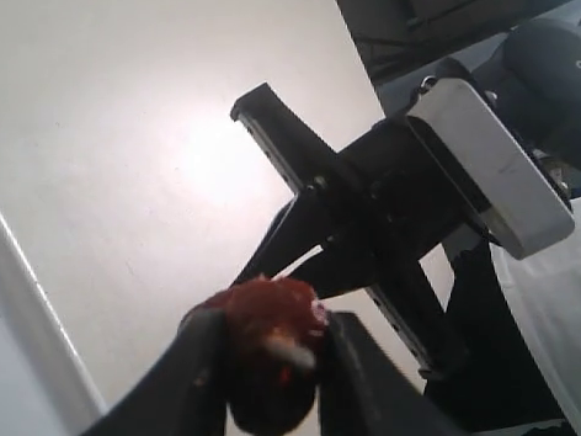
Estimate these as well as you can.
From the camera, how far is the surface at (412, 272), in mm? About 285 mm
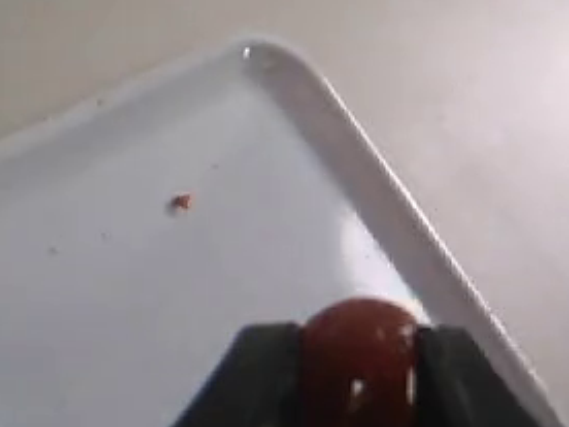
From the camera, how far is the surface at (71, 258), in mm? About 322 mm
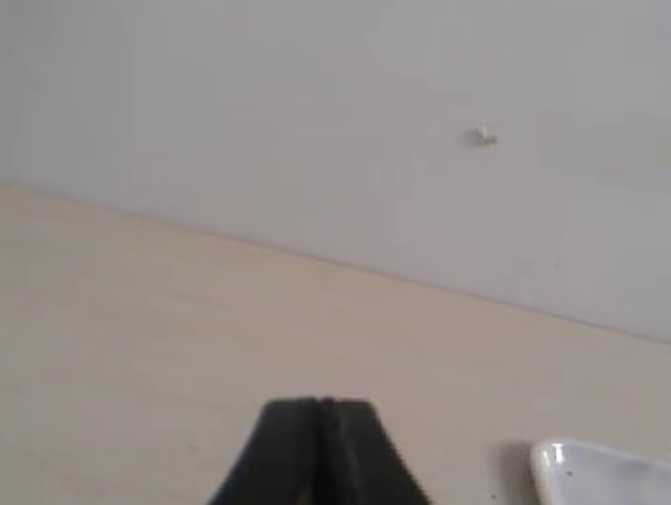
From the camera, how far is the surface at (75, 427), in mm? About 470 mm
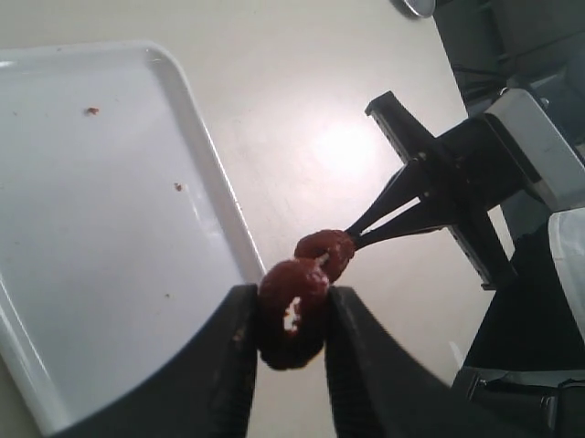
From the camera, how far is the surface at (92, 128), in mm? About 308 mm
